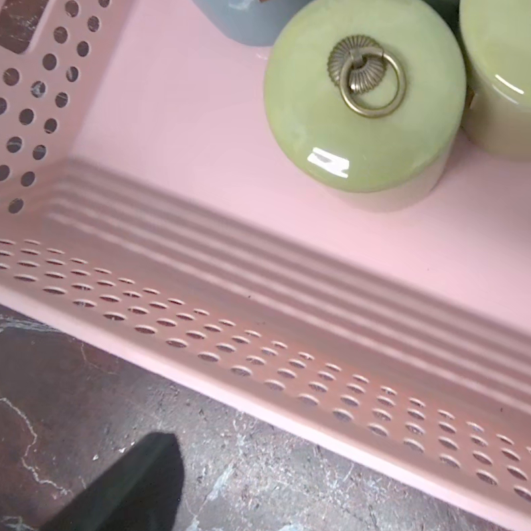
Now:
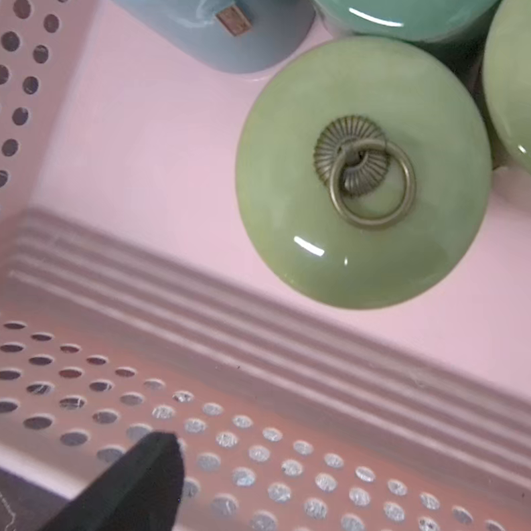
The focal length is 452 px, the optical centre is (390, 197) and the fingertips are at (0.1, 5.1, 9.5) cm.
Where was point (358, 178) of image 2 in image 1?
[362, 80]
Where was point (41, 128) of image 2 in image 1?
[87, 89]
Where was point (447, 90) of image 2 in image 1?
[431, 20]
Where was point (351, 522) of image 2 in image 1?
[341, 415]
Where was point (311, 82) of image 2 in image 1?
[326, 14]
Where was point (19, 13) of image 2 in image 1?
out of view
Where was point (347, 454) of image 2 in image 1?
[342, 365]
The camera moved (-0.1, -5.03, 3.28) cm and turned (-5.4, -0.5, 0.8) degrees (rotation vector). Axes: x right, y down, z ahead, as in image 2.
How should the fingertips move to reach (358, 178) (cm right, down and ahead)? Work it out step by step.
Match in image 1: (362, 80)
Lens distortion: small
Without the rotation = (362, 80) rotated by (5.4, 0.5, -0.8) degrees = (363, 34)
Disparity in y = 34 − 178 = -144 px
Pixels from centre = 34 − 197 = -163 px
Depth = (focal length × move down − pixels from centre × move ahead) / disparity = (452 × (-5.03) − (-163) × 3.28) / (-144) = (-2273.56 − (-534.64)) / (-144) = -1738.92 / (-144) = 12.1 cm
Right of the camera = (x − centre x) × depth / focal length = (358 − 390) × 12.1 / 452 = -0.9 cm
Down from the camera = (y − centre y) × depth / focal length = (178 − 197) × 12.1 / 452 = -0.5 cm
Offset = (right, down, depth) − fingertips = (-0.9, -0.5, 12.1) − (0.1, 5.1, 9.5) = (-1.0, -5.6, 2.6) cm
Would the fingertips close on that exact spot? no
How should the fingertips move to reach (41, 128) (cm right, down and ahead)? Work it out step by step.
Match in image 1: (87, 89)
Lens distortion: small
Without the rotation = (87, 89) rotated by (5.4, 0.5, -0.8) degrees = (83, 48)
Disparity in y = 48 − 128 = -80 px
Pixels from centre = 48 − 197 = -149 px
Depth = (focal length × move down − pixels from centre × move ahead) / disparity = (452 × (-5.03) − (-149) × 3.28) / (-80) = (-2273.56 − (-488.72)) / (-80) = -1784.84 / (-80) = 22.3 cm
Right of the camera ≈ -17.3 cm
Down from the camera ≈ -3.2 cm
Offset = (right, down, depth) − fingertips = (-17.3, -3.2, 22.3) − (0.1, 5.1, 9.5) = (-17.4, -8.3, 12.8) cm
Would the fingertips close on that exact spot? no
